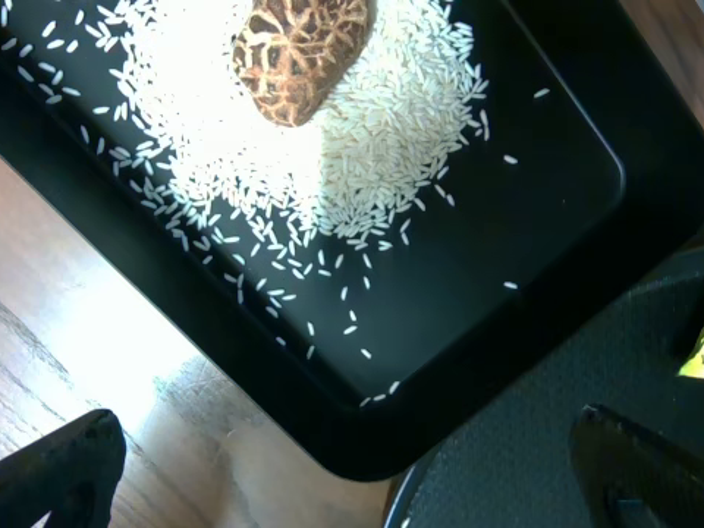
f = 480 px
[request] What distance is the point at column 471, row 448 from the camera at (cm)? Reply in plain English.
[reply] The point at column 471, row 448 is at a depth of 23.2 cm.
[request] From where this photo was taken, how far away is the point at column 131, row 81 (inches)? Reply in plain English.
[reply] In camera coordinates, the point at column 131, row 81 has a depth of 7.4 in.
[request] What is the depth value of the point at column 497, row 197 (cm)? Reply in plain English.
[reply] Relative to the camera, the point at column 497, row 197 sits at a depth of 20.8 cm.
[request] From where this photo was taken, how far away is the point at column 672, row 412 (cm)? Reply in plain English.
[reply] The point at column 672, row 412 lies at roughly 23.6 cm from the camera.
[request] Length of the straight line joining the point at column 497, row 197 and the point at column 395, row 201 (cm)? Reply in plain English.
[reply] The distance from the point at column 497, row 197 to the point at column 395, row 201 is 4.5 cm.
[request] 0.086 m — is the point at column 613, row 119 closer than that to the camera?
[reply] No.
